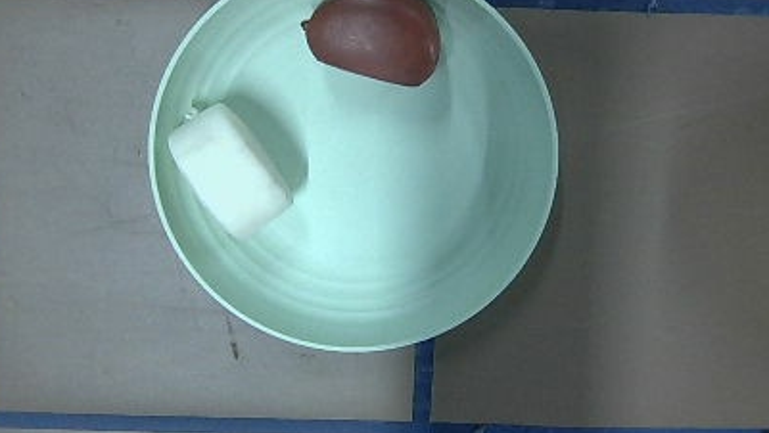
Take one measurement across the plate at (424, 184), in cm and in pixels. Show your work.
Real span ≈ 19.8 cm
Edge pixels: (150, 152), (557, 152)
Apparent span = 557 - 150 = 407 px
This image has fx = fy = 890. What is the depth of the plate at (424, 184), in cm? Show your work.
Depth = focal length × real span / apparent span = 890 × 19.8 / 407 = 43.3 cm
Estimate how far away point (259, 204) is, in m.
0.426
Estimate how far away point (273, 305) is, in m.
0.458
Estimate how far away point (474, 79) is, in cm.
44.6
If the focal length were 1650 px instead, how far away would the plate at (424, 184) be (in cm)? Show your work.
Depth = focal length × real span / apparent span = 1650 × 19.8 / 407 = 80.3 cm
